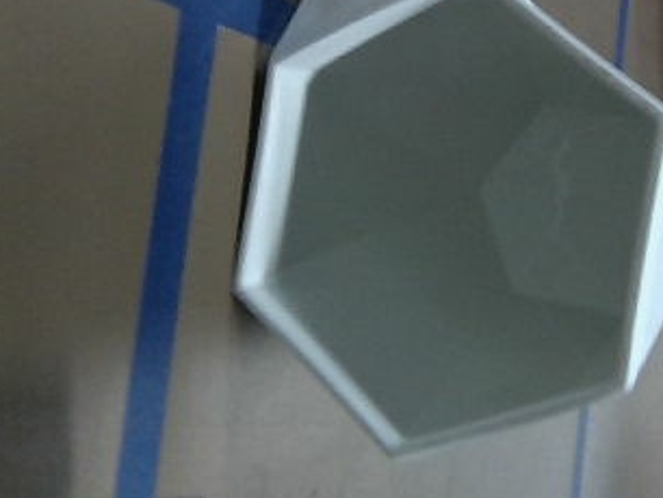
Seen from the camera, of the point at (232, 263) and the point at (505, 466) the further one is the point at (505, 466).
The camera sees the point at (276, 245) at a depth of 19.2cm.
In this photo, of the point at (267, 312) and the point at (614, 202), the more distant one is the point at (267, 312).
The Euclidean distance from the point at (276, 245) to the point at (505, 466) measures 15.7cm.
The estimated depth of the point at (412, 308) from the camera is 17.8cm.
